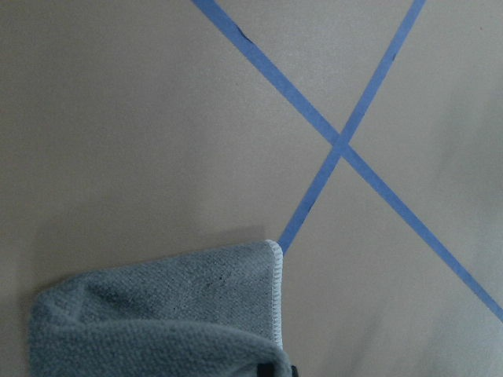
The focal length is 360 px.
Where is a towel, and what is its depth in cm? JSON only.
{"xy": [156, 307], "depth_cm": 18.1}
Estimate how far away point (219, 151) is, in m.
0.21
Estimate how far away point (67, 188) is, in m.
0.17
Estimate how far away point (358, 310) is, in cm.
27.3
